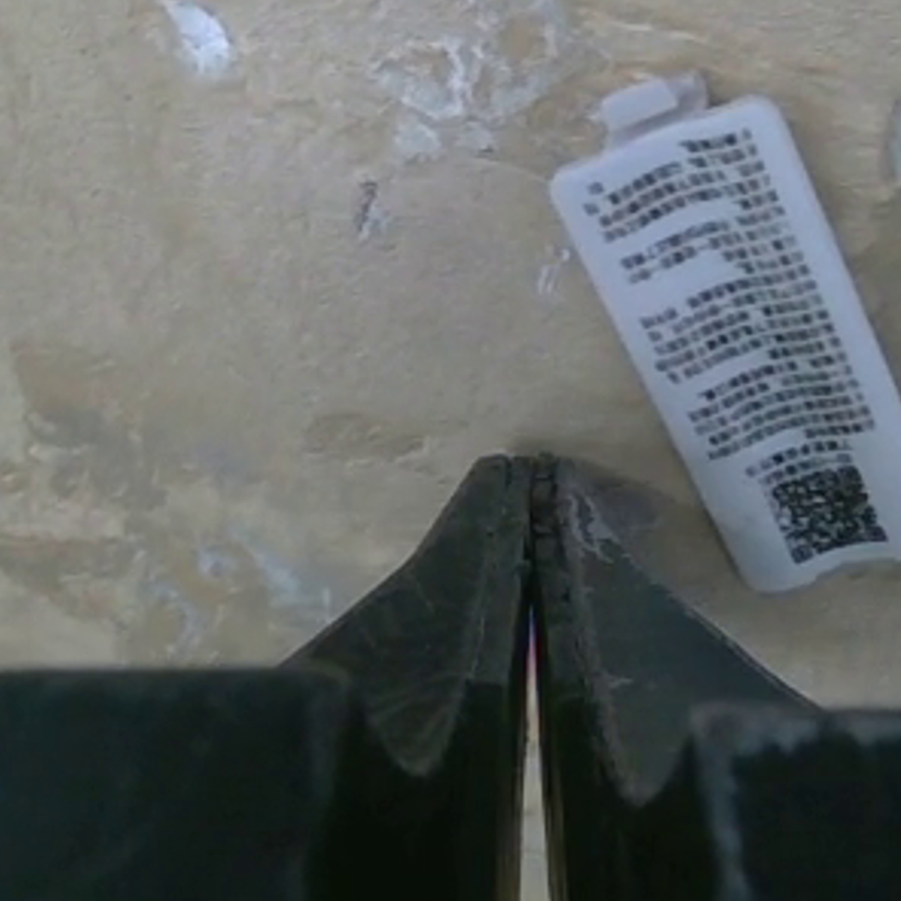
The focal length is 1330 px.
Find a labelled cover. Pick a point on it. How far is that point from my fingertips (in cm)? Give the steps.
Where the fingertips would meet: at (531, 493), depth ~ 14.8 cm
Labelled cover: at (689, 208), depth ~ 13.2 cm
Forward = object depth - fingertip depth = 13.2 - 14.8 = -1.6 cm
Right of the fingertips ~ 1.6 cm
Down from the fingertips ~ -3.1 cm
Distance = sqrt(forward**2 + right**2 + down**2) = sqrt((-1.6)**2 + 1.6**2 + (-3.1)**2) = 3.8 cm
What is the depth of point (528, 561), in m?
0.109
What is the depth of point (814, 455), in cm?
14.2
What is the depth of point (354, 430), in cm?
15.6
